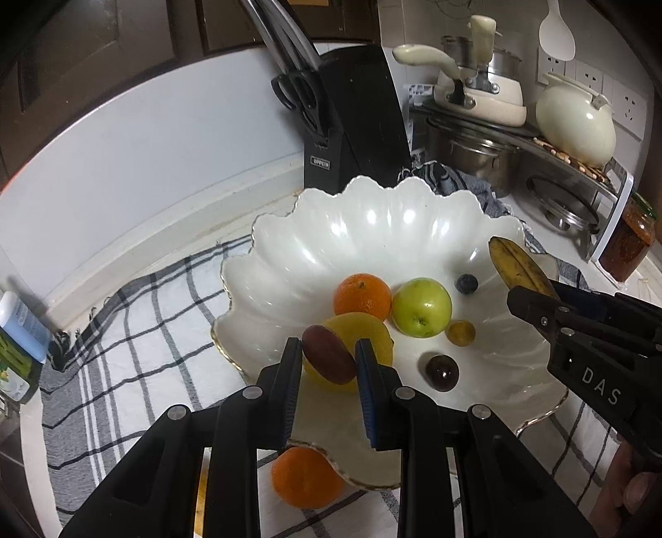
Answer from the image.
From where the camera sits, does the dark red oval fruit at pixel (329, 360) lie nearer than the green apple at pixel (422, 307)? Yes
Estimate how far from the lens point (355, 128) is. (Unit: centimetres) 27.0 centimetres
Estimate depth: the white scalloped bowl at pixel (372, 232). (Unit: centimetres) 27.6 centimetres
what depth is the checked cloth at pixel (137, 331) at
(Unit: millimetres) 239 millimetres
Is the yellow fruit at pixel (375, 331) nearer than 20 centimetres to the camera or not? Yes
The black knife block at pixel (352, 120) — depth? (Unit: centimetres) 26.0 centimetres
